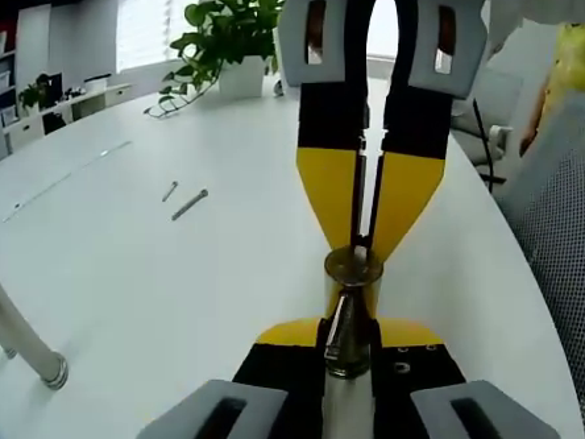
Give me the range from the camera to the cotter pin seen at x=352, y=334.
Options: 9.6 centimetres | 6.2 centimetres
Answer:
9.6 centimetres
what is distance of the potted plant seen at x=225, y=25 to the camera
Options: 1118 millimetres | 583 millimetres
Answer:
583 millimetres
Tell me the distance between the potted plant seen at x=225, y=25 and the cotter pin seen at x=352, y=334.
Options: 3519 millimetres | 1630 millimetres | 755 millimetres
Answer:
755 millimetres
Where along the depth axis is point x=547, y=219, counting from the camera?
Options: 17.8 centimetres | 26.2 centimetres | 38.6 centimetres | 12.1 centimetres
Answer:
17.8 centimetres
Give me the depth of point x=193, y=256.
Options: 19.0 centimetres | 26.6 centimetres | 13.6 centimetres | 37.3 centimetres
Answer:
19.0 centimetres
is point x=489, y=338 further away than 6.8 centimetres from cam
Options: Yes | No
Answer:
Yes
